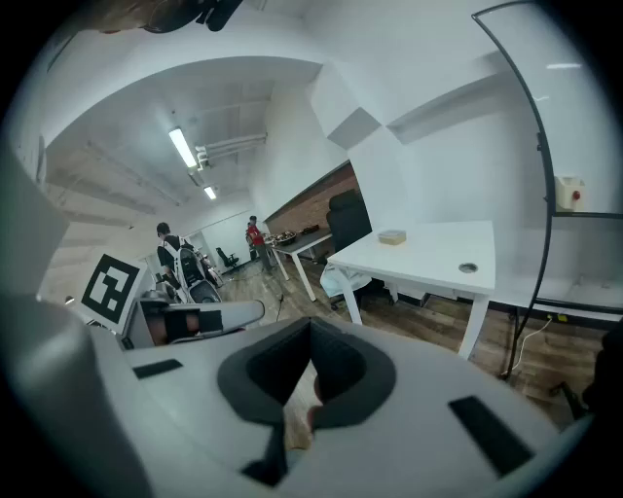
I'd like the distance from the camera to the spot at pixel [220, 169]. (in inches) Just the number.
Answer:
129.1
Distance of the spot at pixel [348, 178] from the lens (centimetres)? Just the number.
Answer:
147.7
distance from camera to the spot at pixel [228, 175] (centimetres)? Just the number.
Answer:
377.4
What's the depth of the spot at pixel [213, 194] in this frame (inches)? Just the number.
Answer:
156.5
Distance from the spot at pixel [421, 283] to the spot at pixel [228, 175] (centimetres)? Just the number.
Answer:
490.2
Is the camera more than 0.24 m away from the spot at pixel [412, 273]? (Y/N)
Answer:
Y
